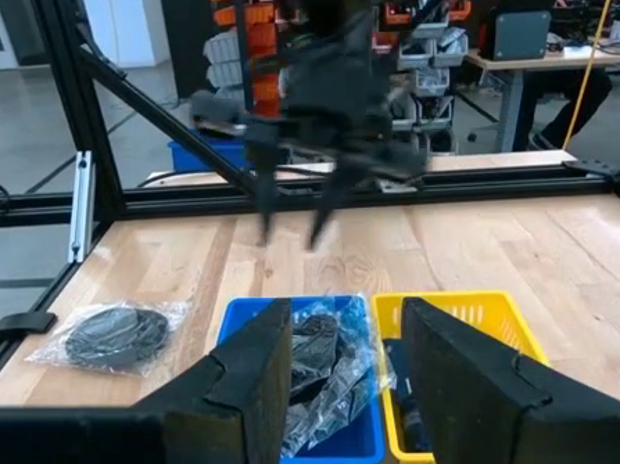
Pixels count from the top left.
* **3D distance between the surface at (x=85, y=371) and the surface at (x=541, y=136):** 108.6 in
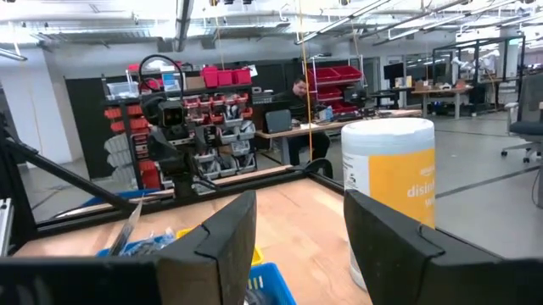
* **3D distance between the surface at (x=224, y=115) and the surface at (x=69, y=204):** 90.6 in
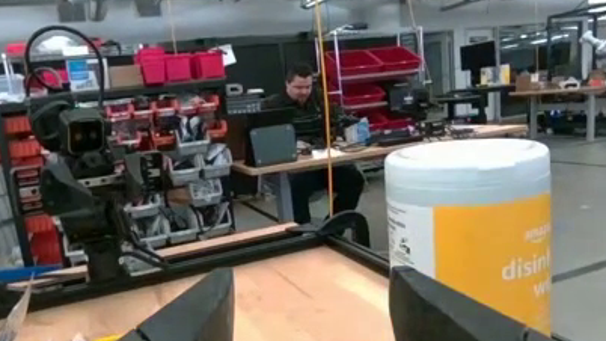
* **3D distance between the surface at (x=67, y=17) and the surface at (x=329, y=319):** 209.5 in
